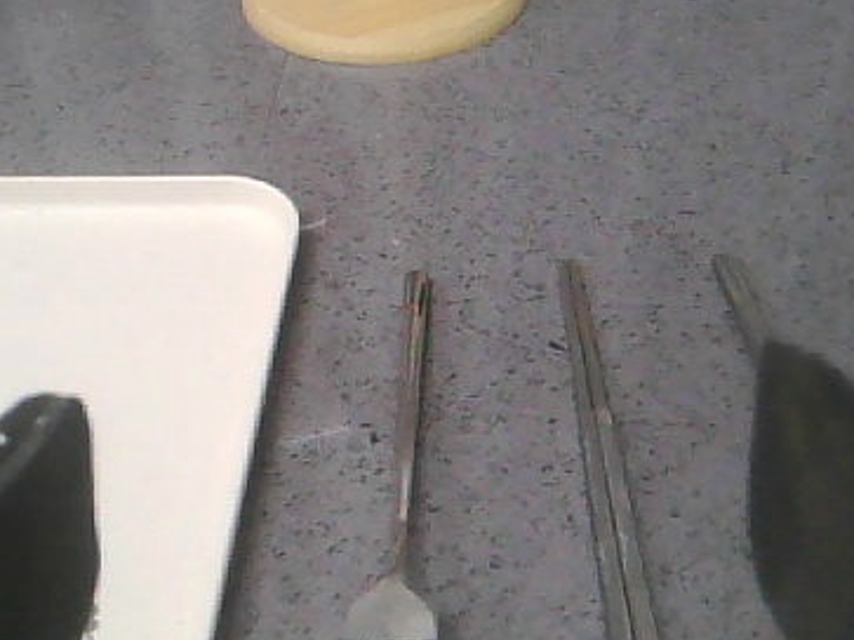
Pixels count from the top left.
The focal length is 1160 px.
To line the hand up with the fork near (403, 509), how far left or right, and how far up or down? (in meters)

Left: 0.005 m, down: 0.147 m.

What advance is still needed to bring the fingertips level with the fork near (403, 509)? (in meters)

0.184 m.

